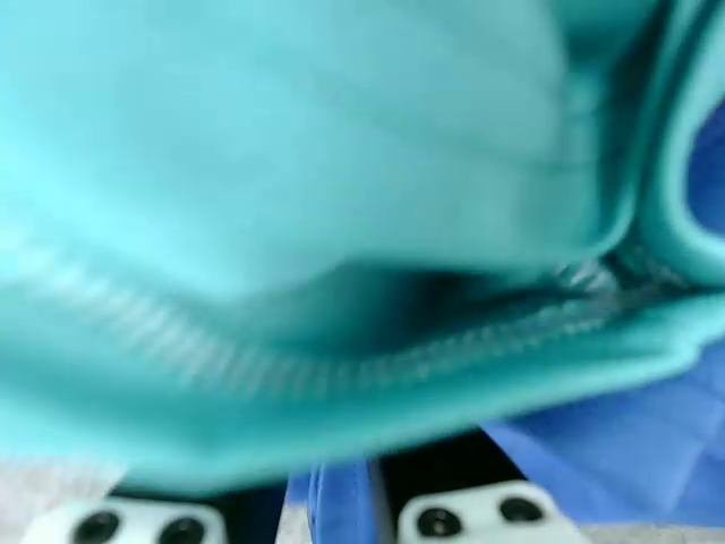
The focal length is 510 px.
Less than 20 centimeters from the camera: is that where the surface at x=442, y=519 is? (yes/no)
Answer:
yes
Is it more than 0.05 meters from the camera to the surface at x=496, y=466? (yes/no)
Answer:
yes
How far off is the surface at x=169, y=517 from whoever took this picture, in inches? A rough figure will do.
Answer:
3 inches
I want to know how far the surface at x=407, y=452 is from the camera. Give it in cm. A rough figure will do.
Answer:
9 centimeters
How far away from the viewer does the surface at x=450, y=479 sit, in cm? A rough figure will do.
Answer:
8 centimeters
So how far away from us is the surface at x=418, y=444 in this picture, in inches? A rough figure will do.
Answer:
4 inches
